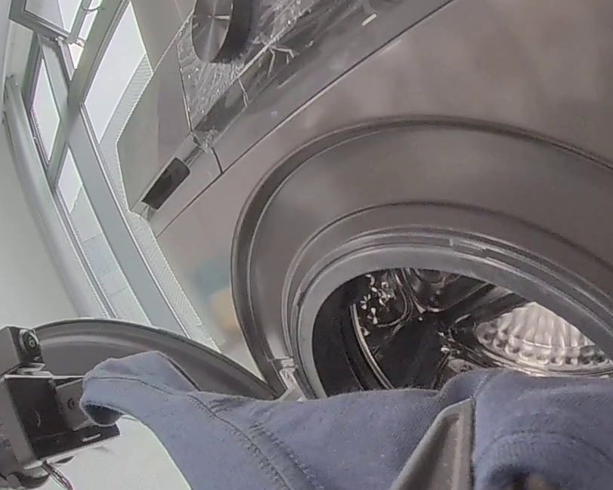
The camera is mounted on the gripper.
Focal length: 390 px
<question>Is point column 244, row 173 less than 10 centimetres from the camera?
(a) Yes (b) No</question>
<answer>b</answer>
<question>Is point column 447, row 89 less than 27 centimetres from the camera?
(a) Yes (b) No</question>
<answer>a</answer>
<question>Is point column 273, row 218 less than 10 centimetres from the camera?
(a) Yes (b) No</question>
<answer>b</answer>
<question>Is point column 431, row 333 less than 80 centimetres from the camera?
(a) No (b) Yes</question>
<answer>b</answer>
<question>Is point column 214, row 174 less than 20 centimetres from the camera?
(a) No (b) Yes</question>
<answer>a</answer>
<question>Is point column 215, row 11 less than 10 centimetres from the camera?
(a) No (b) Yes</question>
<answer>a</answer>
